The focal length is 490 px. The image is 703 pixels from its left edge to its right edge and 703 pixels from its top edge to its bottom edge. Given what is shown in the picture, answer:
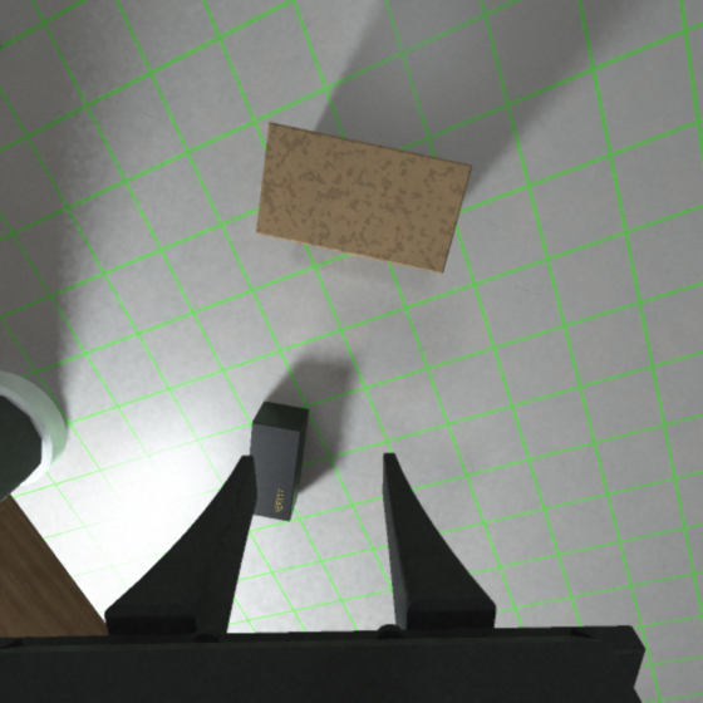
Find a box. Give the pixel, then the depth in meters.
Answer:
(360, 197), 0.195 meters

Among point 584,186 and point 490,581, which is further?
point 490,581

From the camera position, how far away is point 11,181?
30.7cm

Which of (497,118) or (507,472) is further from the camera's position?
(507,472)

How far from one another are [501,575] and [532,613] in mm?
47

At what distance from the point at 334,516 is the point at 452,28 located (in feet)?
1.073

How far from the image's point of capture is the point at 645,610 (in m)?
0.385

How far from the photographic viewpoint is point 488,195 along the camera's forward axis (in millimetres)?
283

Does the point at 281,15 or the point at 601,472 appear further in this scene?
the point at 601,472

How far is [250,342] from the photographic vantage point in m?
0.332

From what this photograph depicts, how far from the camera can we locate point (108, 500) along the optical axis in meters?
0.396

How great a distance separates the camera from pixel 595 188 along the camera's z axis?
277 mm

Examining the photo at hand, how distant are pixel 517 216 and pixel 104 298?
0.270m

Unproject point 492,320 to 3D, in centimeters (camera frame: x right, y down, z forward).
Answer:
(8.9, -1.9, 31.0)

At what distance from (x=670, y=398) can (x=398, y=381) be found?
6.92 inches

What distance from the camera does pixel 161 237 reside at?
31.1 cm

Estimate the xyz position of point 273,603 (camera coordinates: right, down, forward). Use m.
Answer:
(-0.067, 0.215, 0.421)

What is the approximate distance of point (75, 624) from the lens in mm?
585
